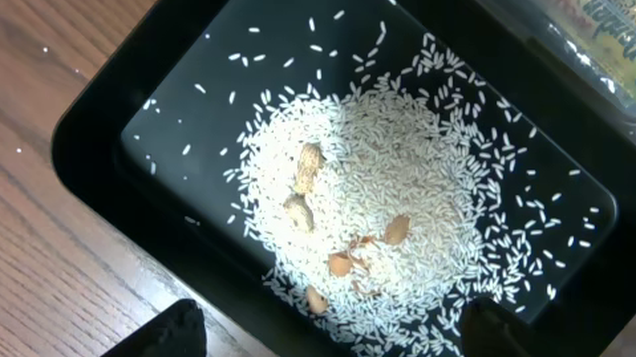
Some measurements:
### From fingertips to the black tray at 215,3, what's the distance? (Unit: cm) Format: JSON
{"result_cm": 18.8}

